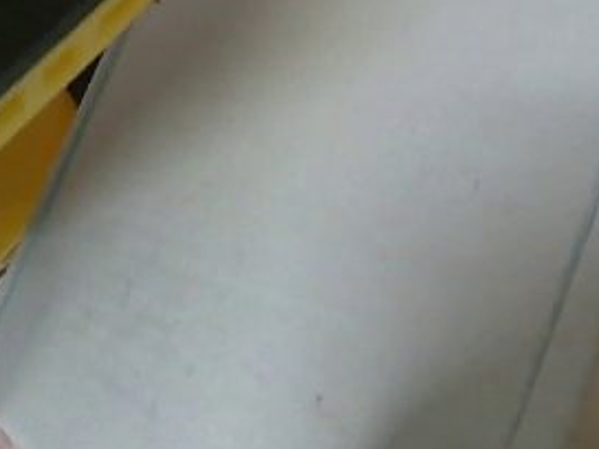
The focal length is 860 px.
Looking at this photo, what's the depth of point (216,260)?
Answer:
Around 13.4 centimeters
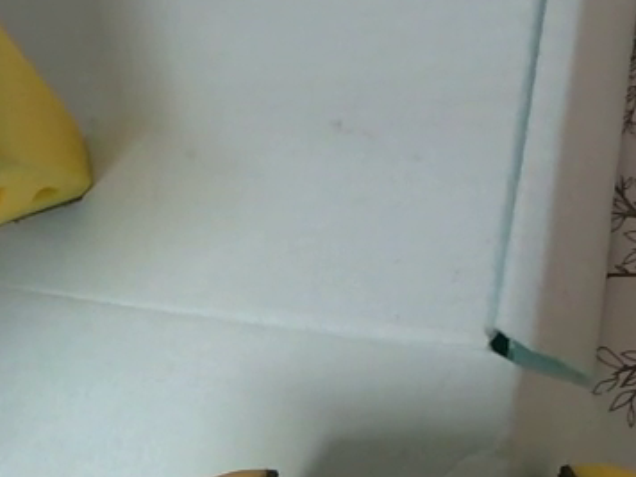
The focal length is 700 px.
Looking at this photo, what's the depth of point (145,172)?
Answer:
Around 13.3 centimeters
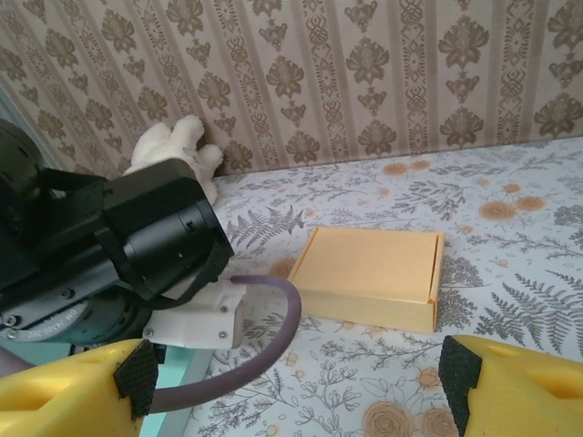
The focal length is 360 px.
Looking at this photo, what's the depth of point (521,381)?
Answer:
Around 6.6 centimeters
